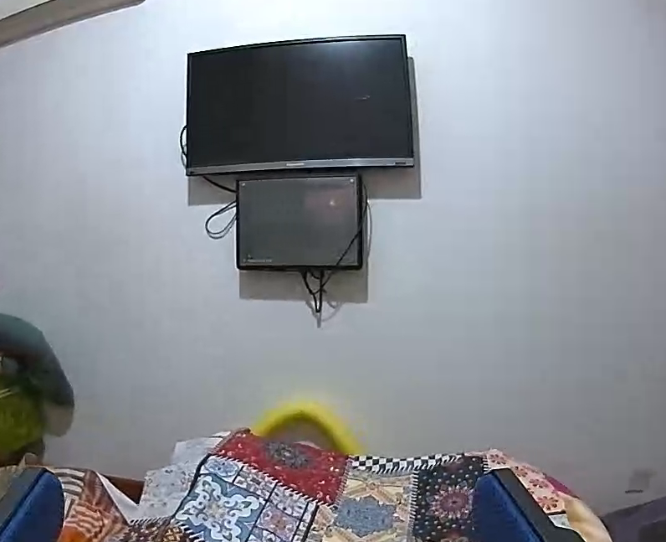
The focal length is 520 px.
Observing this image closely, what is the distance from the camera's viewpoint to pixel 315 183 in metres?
1.573

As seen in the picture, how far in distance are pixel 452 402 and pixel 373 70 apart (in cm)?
107.5

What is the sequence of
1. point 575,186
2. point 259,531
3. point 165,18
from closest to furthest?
point 259,531
point 575,186
point 165,18

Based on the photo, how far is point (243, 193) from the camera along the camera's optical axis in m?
1.602

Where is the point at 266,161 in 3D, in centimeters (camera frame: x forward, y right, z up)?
(159.1, -20.2, 34.6)

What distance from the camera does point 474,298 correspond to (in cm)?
159.0

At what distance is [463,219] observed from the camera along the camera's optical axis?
1591mm

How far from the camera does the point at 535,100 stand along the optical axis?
1557 mm

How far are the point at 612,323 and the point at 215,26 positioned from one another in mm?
1685

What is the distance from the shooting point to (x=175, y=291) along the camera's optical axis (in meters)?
1.706

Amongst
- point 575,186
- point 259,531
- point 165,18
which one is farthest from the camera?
point 165,18

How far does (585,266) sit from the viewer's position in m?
1.544

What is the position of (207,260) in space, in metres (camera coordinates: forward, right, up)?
(1.693, -0.418, 0.037)

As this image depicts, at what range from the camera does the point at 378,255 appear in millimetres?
1624

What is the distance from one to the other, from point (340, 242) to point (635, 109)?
1.144 m

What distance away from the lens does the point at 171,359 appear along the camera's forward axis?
171.0 centimetres

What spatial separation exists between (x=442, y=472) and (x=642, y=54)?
1592mm

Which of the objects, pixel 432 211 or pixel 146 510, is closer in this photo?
pixel 146 510

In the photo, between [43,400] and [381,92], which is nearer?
[381,92]

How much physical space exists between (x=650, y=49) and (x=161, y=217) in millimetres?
1877

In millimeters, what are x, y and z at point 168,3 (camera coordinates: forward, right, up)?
(1702, -577, 1029)

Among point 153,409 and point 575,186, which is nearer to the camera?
point 575,186

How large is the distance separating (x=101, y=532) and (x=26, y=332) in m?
0.886
